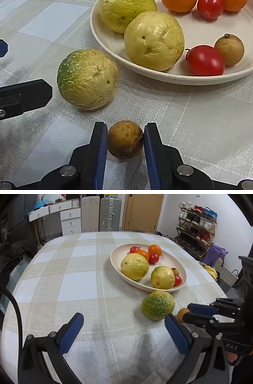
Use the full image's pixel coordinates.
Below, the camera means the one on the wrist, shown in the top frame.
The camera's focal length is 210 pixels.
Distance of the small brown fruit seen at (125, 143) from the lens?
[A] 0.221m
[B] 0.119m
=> B
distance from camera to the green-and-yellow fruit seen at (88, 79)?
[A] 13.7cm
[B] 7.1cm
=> A
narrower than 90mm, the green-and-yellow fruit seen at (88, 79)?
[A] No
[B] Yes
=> B
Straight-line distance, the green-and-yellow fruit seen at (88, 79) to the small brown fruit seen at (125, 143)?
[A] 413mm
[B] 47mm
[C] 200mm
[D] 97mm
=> B
